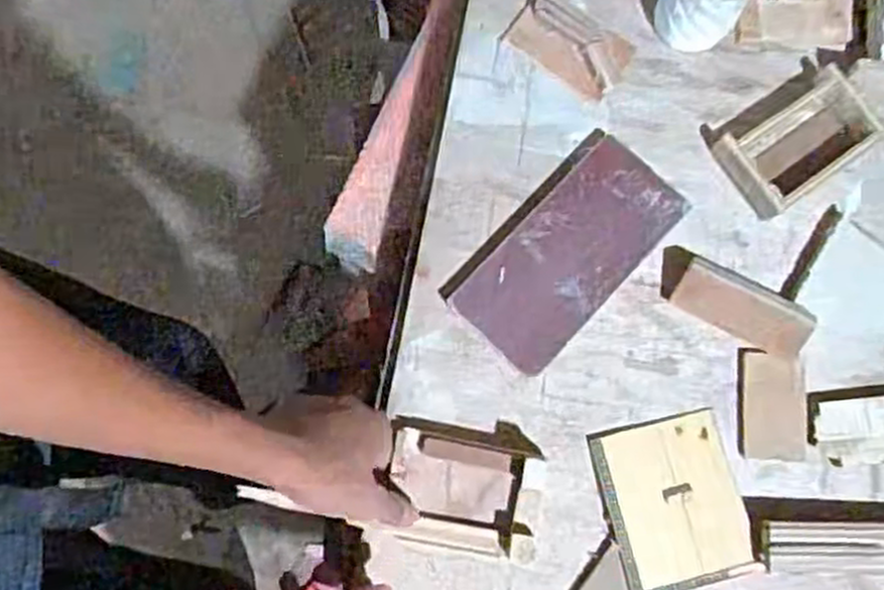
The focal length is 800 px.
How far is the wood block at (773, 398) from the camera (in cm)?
62.3
